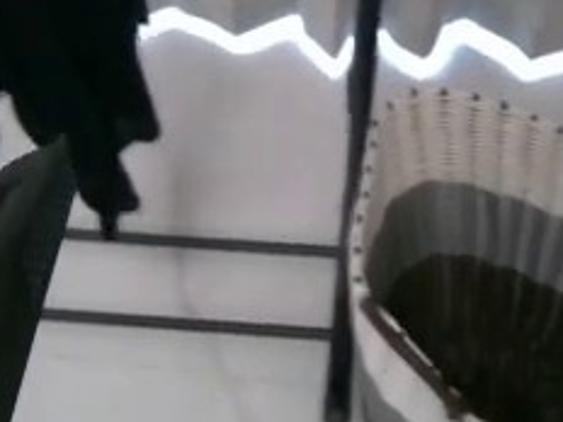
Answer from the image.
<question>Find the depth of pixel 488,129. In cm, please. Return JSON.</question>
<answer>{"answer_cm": 89.1}</answer>
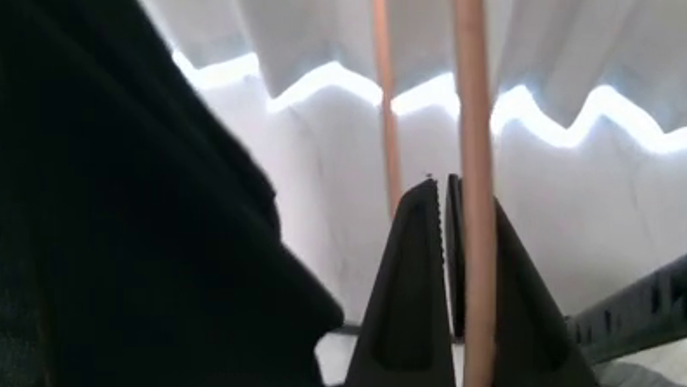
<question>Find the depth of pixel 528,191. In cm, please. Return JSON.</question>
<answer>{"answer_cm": 106.3}</answer>
